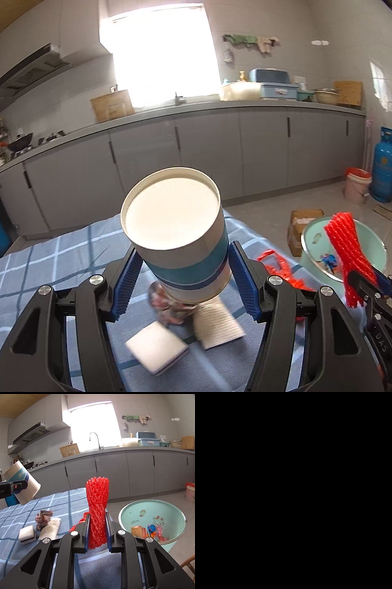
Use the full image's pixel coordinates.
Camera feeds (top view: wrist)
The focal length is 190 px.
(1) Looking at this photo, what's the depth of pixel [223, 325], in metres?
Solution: 0.187 m
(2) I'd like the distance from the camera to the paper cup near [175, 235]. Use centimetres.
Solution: 7.7 cm
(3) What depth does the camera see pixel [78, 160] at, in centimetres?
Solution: 106.4 cm
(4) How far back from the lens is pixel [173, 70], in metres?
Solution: 1.388 m
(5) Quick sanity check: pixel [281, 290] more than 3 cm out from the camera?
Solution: Yes
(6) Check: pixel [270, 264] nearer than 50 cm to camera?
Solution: Yes
